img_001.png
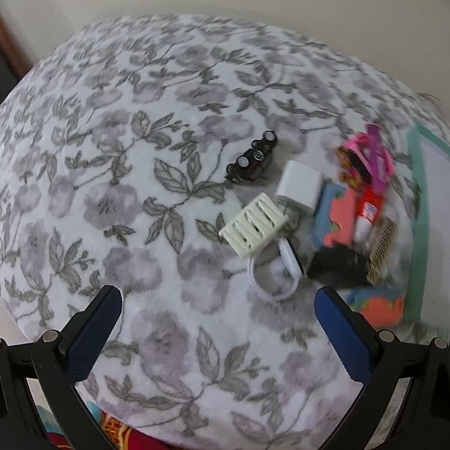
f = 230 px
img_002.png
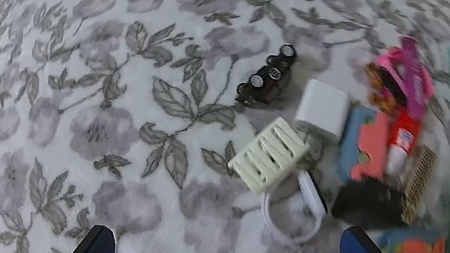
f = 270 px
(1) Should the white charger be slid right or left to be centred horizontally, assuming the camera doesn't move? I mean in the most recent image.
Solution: Left
